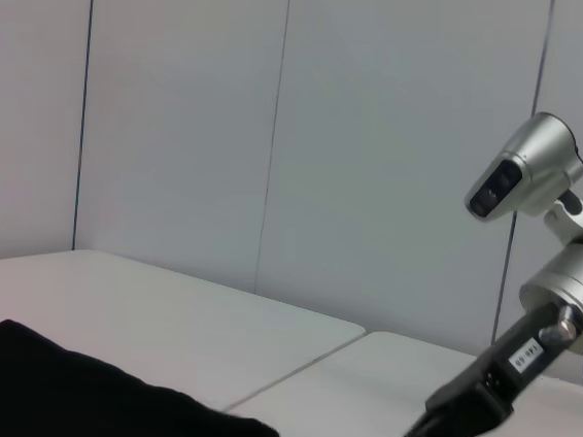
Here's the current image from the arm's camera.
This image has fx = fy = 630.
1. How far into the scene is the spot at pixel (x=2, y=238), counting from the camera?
105.8 centimetres
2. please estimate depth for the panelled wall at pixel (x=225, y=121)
102.8 centimetres
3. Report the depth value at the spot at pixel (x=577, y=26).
79.0 centimetres
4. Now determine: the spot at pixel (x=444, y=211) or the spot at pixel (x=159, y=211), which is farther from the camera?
The spot at pixel (x=159, y=211)
